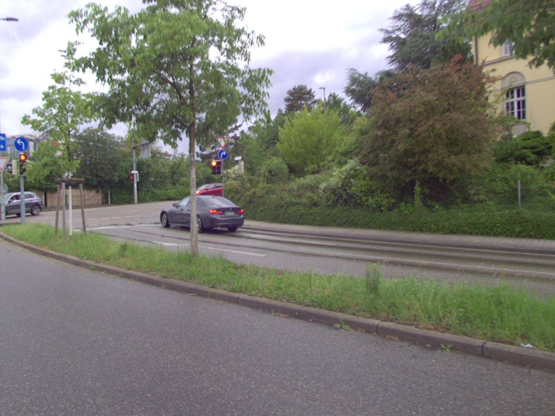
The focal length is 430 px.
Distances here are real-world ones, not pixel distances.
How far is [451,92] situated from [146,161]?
37.1 m

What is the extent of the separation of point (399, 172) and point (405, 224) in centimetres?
182

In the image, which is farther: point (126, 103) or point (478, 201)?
point (478, 201)

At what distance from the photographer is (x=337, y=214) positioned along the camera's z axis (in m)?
17.9

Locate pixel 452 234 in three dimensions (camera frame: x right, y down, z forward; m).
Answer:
(5.68, 0.81, 15.08)

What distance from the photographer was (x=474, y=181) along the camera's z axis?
1640 centimetres

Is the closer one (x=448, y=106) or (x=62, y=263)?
(x=62, y=263)

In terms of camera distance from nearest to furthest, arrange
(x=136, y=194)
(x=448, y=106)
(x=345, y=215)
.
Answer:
1. (x=448, y=106)
2. (x=345, y=215)
3. (x=136, y=194)

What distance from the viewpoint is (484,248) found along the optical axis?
41.6ft

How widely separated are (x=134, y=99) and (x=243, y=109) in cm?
203

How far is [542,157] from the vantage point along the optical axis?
18.5m

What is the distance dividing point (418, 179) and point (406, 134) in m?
1.72

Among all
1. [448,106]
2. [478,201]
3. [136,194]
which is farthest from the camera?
[136,194]

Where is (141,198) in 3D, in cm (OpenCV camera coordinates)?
(-1534, -103, 4741)

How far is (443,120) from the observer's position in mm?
15597

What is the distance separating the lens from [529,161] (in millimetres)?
18537

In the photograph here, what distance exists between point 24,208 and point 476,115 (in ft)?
88.6

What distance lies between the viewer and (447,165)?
1534 centimetres

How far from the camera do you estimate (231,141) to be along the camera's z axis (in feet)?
30.3

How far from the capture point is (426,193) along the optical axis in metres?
16.8

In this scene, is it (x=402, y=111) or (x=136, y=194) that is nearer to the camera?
(x=402, y=111)

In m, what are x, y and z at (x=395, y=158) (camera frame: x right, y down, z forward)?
(4.07, -1.71, 15.76)

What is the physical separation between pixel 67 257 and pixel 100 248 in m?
0.76
